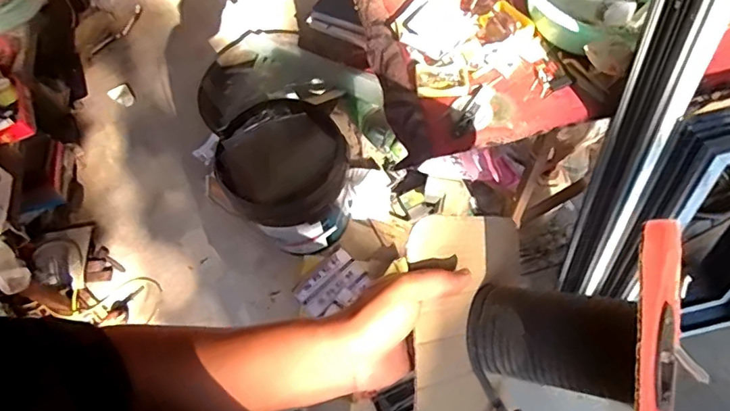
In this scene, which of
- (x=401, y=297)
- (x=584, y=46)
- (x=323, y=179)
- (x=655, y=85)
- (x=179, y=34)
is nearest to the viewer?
(x=401, y=297)

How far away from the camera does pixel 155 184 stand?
195.4 centimetres

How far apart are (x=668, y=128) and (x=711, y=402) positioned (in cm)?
102.3

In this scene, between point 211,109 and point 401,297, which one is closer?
point 401,297

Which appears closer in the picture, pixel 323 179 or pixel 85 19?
pixel 323 179

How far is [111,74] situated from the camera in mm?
2362

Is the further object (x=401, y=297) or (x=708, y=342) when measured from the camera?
(x=708, y=342)

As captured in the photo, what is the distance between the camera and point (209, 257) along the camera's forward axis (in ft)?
5.950

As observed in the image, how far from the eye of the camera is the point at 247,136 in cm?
147.9

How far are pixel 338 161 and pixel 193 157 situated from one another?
875mm

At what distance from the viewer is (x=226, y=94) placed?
2.005 meters

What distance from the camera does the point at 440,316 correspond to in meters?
0.456

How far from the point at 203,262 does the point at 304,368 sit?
150.3 centimetres

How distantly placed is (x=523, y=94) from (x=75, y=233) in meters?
1.712

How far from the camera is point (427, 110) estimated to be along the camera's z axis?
958 mm

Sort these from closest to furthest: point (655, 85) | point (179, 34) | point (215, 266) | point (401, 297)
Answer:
point (401, 297), point (655, 85), point (215, 266), point (179, 34)

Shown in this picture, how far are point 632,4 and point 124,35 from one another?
2238mm

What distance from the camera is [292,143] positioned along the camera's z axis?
4.718 feet

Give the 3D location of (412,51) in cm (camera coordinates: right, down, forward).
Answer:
(9.7, -31.3, 101.0)

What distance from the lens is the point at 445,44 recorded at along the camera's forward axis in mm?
1008

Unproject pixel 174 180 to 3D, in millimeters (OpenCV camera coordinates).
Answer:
(-751, -100, 1958)

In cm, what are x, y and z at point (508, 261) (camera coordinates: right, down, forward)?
(16.3, 6.4, 56.5)

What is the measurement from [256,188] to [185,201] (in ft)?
2.126
